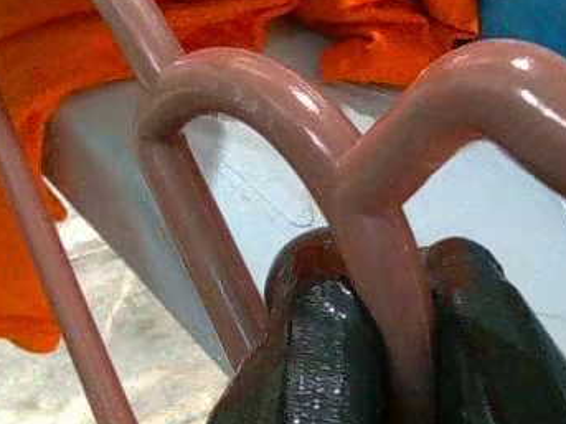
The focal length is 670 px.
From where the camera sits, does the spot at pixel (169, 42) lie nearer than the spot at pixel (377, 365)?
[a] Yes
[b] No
[b] No

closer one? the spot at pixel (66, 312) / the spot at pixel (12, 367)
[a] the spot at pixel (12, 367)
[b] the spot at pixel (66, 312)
[b] the spot at pixel (66, 312)

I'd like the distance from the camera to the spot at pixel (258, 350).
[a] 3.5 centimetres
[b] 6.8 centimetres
[b] 6.8 centimetres

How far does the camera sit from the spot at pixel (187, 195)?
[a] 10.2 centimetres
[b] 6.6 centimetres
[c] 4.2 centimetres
[a] 10.2 centimetres

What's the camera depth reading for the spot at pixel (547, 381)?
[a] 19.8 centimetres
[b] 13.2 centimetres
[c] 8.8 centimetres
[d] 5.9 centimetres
[d] 5.9 centimetres

